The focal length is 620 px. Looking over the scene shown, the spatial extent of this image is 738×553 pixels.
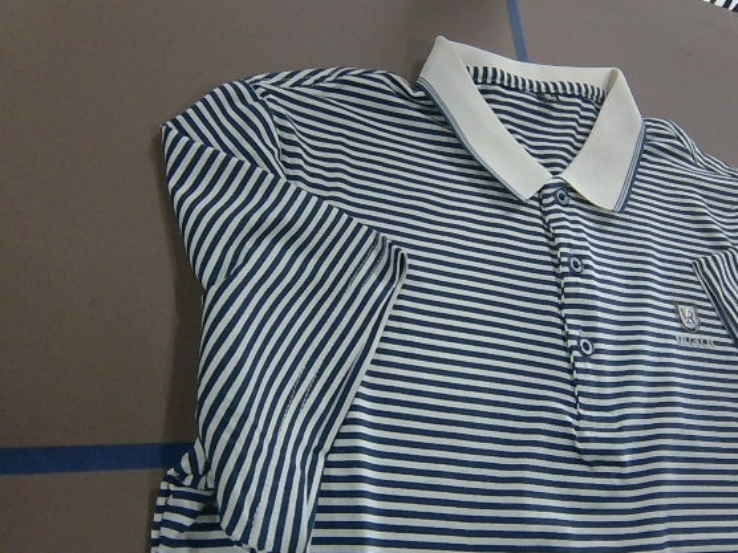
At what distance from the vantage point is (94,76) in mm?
311

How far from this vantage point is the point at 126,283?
0.911ft

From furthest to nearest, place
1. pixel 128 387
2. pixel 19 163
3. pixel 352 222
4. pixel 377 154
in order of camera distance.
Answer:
pixel 377 154 > pixel 352 222 > pixel 19 163 > pixel 128 387

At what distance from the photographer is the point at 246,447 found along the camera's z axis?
9.98 inches

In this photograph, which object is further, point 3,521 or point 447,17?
point 447,17

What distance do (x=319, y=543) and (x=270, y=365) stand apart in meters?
0.077

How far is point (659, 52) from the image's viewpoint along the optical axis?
50.5 cm

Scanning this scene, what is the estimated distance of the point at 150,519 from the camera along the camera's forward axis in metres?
0.245

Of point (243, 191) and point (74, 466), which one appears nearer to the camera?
point (74, 466)

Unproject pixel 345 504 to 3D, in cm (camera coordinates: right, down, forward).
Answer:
(-1.0, 9.8, 26.8)

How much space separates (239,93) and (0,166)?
0.117m

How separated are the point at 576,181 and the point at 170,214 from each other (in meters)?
0.252

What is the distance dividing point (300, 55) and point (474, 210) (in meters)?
0.138

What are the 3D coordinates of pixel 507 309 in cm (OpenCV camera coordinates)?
(7.8, 1.9, 34.3)

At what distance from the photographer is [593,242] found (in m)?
0.387

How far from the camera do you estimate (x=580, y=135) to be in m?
0.425

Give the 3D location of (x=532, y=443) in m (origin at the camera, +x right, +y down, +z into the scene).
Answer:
(0.084, 0.085, 0.314)

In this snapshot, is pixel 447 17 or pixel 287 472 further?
pixel 447 17

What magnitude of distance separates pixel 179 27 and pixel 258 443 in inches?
9.09

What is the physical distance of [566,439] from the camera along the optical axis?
32.2 cm

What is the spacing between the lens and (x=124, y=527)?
0.241 m

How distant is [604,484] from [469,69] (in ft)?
0.860

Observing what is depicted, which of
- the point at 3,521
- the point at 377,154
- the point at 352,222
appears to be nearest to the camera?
the point at 3,521
